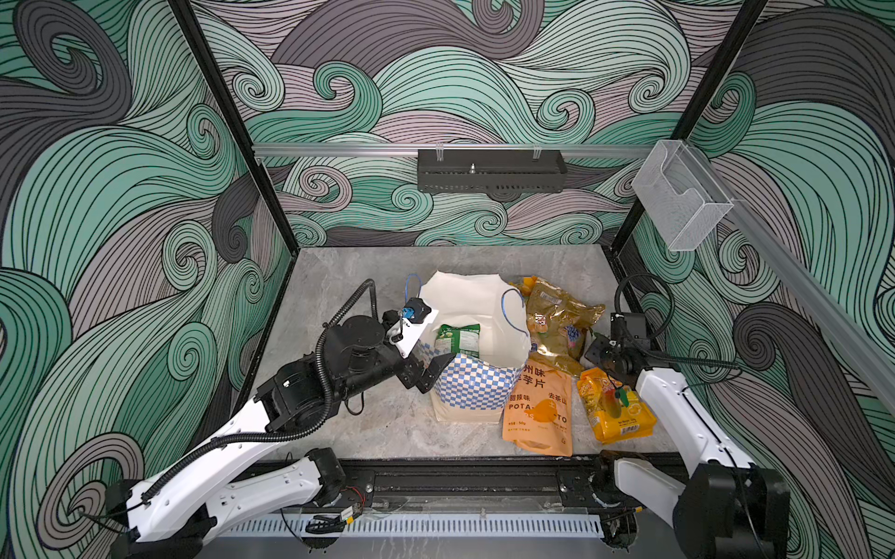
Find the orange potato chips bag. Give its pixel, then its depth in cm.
(541, 391), 86.9 cm
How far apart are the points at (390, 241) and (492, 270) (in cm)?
39.0
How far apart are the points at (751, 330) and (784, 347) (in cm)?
7.5
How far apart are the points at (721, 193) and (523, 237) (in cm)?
58.2
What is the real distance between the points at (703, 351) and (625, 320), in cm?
40.6
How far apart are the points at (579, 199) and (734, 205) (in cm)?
44.3
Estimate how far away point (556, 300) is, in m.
0.989
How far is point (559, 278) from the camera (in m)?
1.168
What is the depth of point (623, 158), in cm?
102.7
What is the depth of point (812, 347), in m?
0.628
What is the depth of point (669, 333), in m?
1.012
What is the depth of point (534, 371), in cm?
92.2
